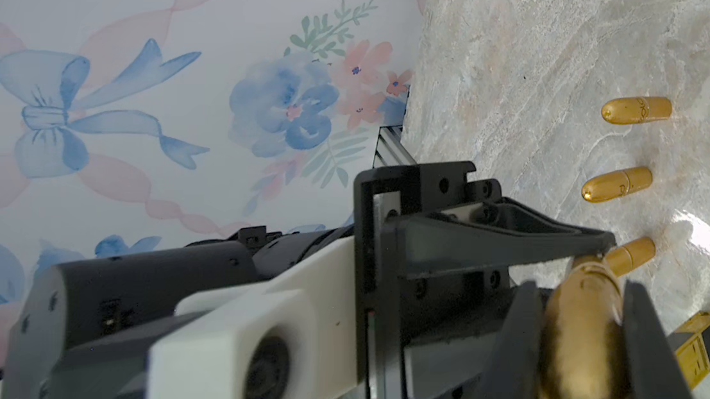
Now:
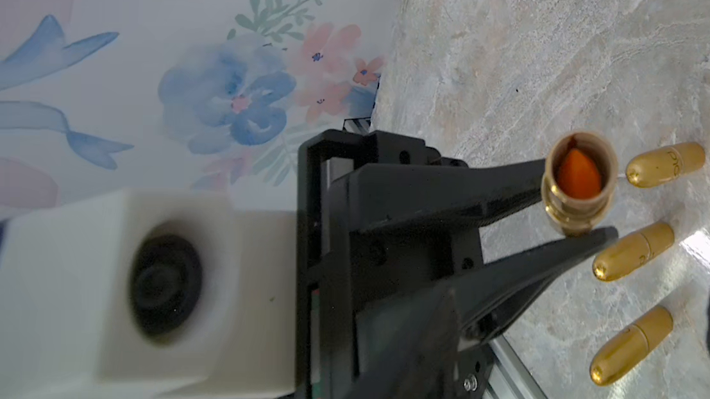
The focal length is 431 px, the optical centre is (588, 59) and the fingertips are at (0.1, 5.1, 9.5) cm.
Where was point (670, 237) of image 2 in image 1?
[649, 176]
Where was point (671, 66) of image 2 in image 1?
[642, 39]
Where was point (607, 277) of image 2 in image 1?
[593, 198]
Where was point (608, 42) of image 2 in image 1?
[594, 27]
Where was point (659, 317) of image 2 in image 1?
[643, 244]
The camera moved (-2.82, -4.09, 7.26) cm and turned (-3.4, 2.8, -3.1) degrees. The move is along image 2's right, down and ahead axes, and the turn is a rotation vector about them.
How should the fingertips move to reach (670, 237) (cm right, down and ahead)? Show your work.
Same point in image 1: (649, 176)
Lens distortion: small
With the camera's turn undone = (649, 176) rotated by (3.4, -2.8, 3.1) degrees = (621, 151)
Parallax in y = 151 - 237 = -86 px
Pixels from centre = 151 - 59 = 92 px
Depth = (focal length · move down - pixels from centre · move ahead) / parallax = (431 · (-4.09) - 92 · 7.26) / (-86) = (-1762.79 - 667.92) / (-86) = -2430.71 / (-86) = 28.3 cm
Right of the camera ≈ 5.4 cm
Down from the camera ≈ 10.9 cm
Offset = (right, down, depth) - fingertips = (5.4, 10.9, 28.3) - (0.1, 5.1, 9.5) = (5.3, 5.8, 18.8) cm
If I closed now, would that point be between the fingertips? no
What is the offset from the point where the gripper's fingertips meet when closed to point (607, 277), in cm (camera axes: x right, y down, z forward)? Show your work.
Same point in image 1: (593, 198)
Lens distortion: small
With the camera's turn undone = (593, 198) rotated by (3.4, -2.8, 3.1) degrees = (565, 170)
Parallax in y = 170 - 277 = -107 px
Pixels from centre = 170 - 59 = 111 px
Depth = (focal length · move down - pixels from centre · move ahead) / parallax = (431 · (-4.09) - 111 · 7.26) / (-107) = (-1762.79 - 805.86) / (-107) = -2568.65 / (-107) = 24.0 cm
Right of the camera ≈ 1.1 cm
Down from the camera ≈ 11.4 cm
Offset = (right, down, depth) - fingertips = (1.1, 11.4, 24.0) - (0.1, 5.1, 9.5) = (1.0, 6.3, 14.5) cm
If I closed now, would that point be between the fingertips? no
